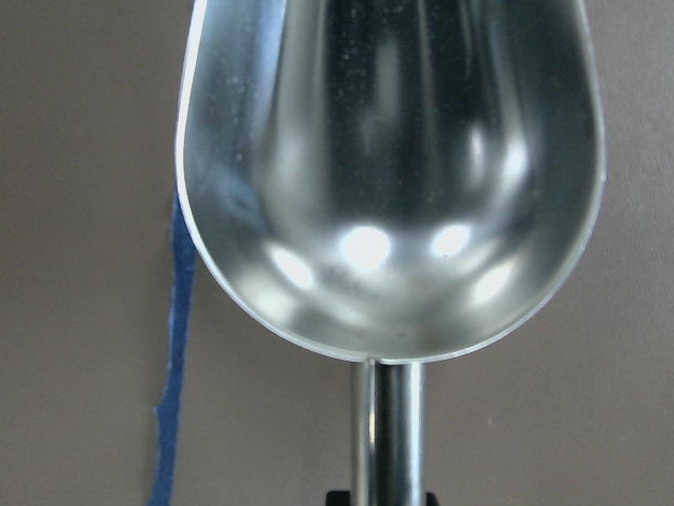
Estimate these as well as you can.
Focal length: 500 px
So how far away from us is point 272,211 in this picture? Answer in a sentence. From the lens, point 272,211 is about 14.7cm away.
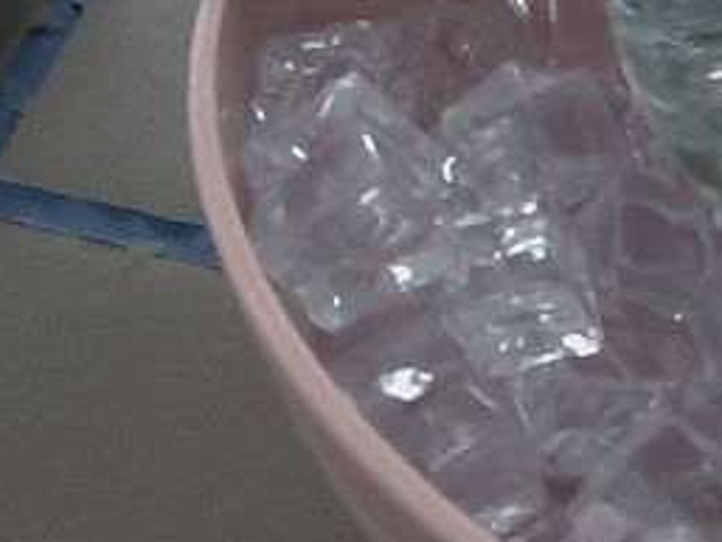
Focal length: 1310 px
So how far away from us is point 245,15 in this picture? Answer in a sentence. From the lens, point 245,15 is about 18.6cm away.
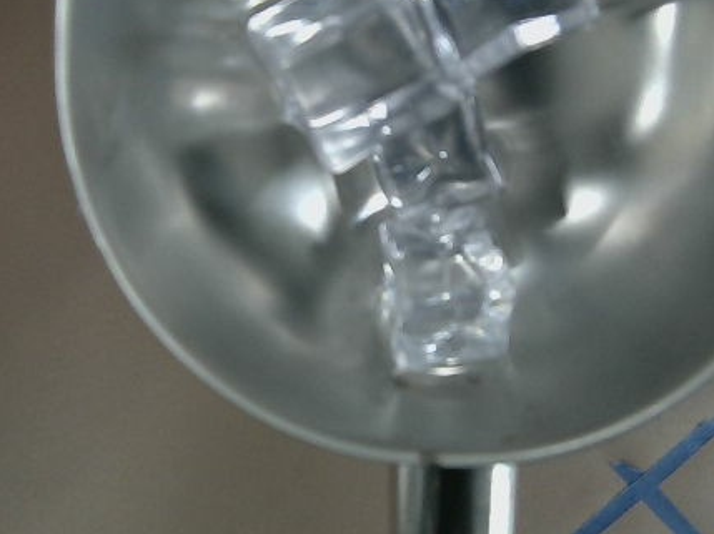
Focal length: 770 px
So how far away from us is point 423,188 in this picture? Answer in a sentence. From the lens, point 423,188 is about 11.0cm away.
